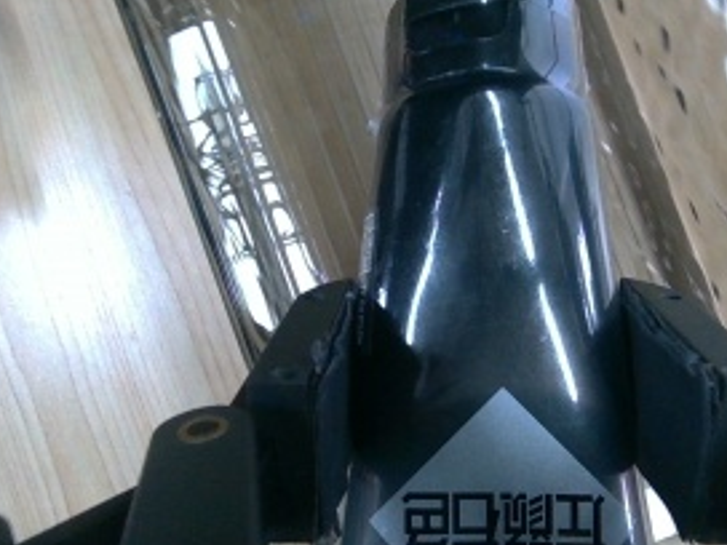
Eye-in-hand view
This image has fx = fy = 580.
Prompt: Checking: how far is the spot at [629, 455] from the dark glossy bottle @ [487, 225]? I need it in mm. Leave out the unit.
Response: 39

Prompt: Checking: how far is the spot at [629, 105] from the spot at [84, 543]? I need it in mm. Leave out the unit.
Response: 220

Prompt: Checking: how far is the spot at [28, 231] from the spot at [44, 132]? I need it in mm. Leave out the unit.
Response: 39

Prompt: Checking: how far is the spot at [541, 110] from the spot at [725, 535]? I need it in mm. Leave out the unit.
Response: 65

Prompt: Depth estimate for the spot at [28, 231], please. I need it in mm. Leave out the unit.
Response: 242

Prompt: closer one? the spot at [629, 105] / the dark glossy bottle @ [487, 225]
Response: dark glossy bottle @ [487, 225]

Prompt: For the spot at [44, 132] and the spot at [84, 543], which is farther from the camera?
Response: spot at [44, 132]

